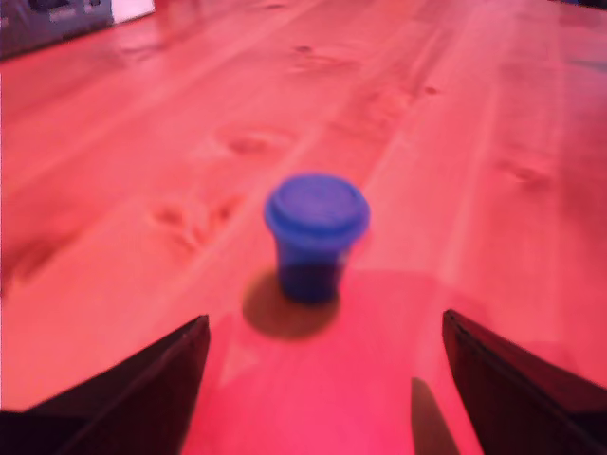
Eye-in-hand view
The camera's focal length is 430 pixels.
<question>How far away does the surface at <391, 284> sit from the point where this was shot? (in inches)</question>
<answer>6.7 inches</answer>
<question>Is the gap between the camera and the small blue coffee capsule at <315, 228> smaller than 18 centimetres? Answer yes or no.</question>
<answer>Yes</answer>
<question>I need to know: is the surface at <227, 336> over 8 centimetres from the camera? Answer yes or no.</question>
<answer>Yes</answer>
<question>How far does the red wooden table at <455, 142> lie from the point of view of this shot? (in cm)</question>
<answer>25.7 centimetres</answer>
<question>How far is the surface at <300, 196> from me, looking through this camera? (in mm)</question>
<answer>141 millimetres</answer>
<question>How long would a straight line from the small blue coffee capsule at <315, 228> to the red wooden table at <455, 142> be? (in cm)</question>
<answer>16.1 centimetres</answer>
